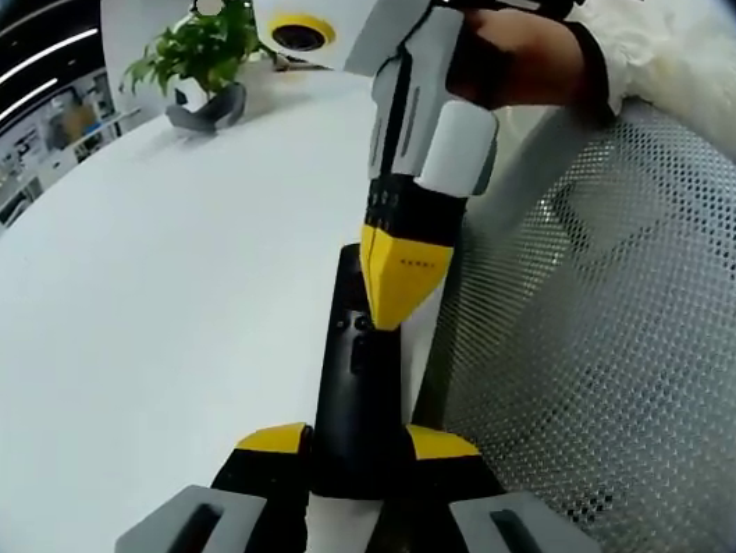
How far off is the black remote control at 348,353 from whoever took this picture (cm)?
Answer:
~14 centimetres
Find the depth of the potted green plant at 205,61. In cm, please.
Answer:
~42 centimetres
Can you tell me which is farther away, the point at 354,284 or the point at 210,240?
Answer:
the point at 210,240
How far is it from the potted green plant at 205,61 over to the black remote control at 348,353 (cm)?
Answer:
~65 centimetres
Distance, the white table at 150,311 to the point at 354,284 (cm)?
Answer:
~15 centimetres
